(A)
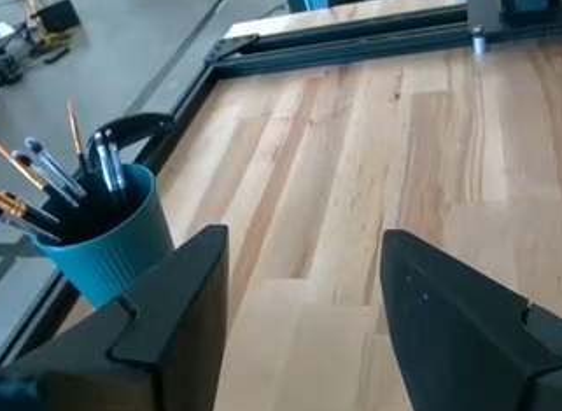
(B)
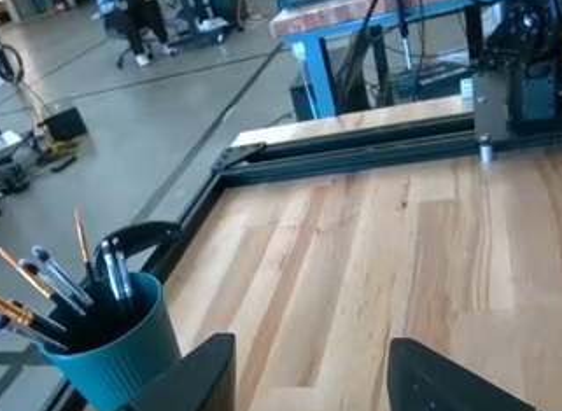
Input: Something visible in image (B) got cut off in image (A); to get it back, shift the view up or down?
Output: Up
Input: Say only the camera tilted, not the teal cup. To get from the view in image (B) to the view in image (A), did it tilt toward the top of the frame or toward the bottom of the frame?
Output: Toward the bottom of the frame
